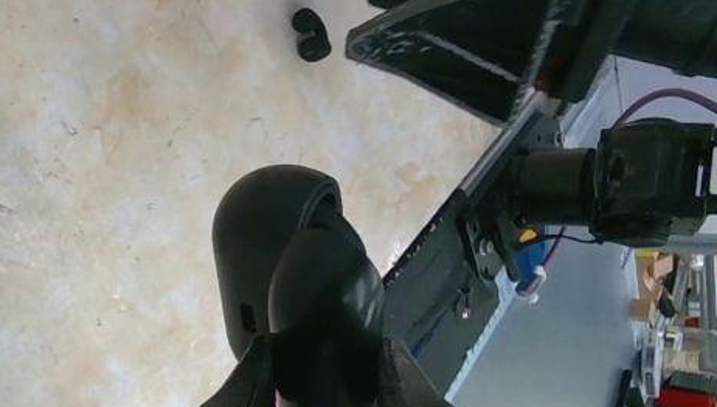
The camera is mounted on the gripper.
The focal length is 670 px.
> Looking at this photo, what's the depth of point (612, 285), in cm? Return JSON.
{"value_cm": 82.7}
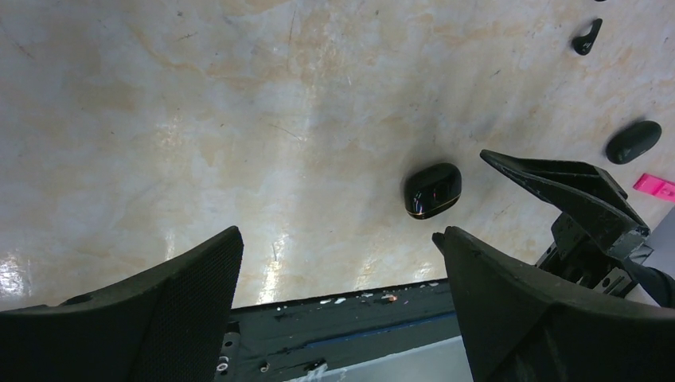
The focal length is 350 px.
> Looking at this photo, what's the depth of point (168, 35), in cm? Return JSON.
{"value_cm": 17.0}
